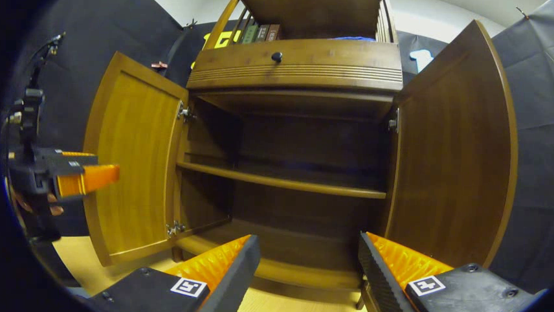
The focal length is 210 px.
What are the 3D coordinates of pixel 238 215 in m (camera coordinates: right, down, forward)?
(-0.173, 0.291, 0.863)

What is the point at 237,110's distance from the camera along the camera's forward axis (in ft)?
2.50

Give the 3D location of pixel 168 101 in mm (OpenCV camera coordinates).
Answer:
(-289, -154, 474)

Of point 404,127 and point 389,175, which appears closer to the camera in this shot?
point 404,127

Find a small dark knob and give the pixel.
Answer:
(277, 57)

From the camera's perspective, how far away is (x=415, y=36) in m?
0.89

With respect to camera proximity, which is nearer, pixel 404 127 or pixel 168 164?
pixel 404 127

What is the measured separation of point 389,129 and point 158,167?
57.5 cm

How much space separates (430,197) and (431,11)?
2.14 metres

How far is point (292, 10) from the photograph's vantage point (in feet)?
2.35

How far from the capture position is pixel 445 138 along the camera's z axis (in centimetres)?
19.0

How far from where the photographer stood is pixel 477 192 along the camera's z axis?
0.12m

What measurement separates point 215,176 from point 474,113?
755 mm

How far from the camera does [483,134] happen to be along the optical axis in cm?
11.7

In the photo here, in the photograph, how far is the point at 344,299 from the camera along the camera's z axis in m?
0.44

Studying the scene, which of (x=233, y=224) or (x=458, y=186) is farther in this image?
(x=233, y=224)

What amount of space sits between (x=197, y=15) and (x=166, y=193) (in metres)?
1.87

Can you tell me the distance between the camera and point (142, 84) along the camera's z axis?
378 millimetres
